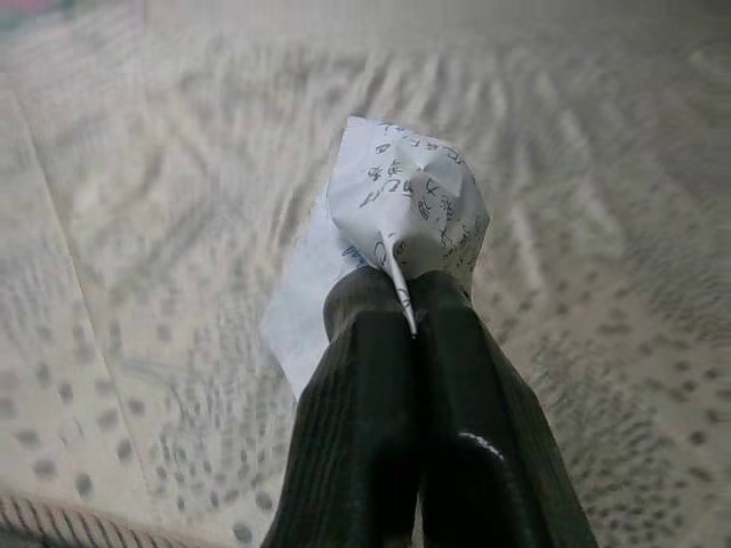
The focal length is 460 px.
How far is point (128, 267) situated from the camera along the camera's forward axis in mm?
226

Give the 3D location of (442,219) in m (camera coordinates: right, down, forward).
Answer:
(0.017, -0.012, 0.104)

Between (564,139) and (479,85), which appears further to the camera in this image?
(479,85)

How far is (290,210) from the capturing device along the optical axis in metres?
0.268

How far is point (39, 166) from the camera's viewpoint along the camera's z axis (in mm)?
283

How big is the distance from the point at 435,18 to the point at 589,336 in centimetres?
48.1

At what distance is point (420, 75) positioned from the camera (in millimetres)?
436

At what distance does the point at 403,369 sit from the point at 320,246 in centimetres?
6.5

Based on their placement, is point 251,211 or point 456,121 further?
point 456,121

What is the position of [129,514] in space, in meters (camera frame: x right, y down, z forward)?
(-0.075, 0.077, 0.149)

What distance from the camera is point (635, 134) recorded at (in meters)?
0.380

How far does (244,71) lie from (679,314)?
0.374m

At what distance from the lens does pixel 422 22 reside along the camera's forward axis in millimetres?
551

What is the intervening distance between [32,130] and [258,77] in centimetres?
17.6

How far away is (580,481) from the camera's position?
168 mm

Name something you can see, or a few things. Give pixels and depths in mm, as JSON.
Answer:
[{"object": "crumpled paper scrap", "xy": [402, 207], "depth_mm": 96}]

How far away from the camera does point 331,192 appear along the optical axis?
0.113 metres

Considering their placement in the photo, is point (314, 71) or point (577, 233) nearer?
point (577, 233)
